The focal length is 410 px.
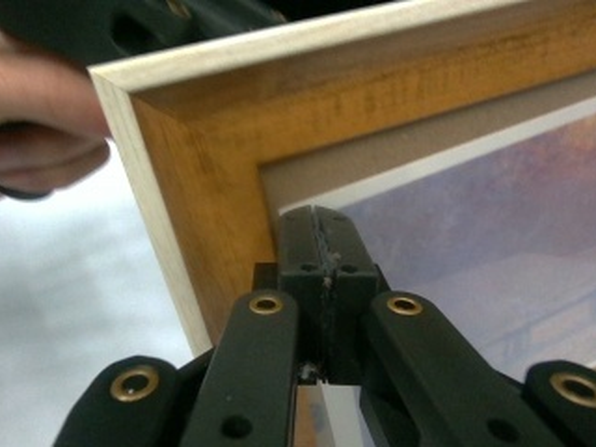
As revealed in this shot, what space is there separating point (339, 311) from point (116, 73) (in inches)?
2.28

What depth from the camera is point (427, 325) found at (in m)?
0.067

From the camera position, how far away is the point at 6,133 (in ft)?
0.428

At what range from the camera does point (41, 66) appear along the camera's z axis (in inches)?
4.03

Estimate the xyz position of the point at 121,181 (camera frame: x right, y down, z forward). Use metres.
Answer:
(-0.150, -0.036, 0.335)

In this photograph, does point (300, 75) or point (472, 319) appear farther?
point (472, 319)

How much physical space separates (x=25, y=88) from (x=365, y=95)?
0.294 feet

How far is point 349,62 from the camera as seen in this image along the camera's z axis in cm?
9.3

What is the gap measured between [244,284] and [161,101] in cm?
4.6

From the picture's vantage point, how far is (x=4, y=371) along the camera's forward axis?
0.224 metres

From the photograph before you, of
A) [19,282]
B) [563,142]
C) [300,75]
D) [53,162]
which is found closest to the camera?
[300,75]

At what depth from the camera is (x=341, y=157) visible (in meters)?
0.094

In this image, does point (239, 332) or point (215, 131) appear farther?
point (215, 131)

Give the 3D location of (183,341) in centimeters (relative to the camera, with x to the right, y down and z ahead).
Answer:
(-6.9, 7.1, 24.0)

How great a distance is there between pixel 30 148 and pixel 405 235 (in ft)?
0.418

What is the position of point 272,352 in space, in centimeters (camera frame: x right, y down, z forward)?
(-0.4, 1.9, 6.1)

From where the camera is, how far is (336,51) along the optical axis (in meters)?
0.090

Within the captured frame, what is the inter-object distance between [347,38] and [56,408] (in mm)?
235

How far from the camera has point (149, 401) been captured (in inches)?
2.11

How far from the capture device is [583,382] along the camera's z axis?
0.192ft

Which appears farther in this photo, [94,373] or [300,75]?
[94,373]

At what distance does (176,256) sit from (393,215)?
0.056 m

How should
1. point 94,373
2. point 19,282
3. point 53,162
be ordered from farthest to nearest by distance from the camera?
point 19,282, point 94,373, point 53,162
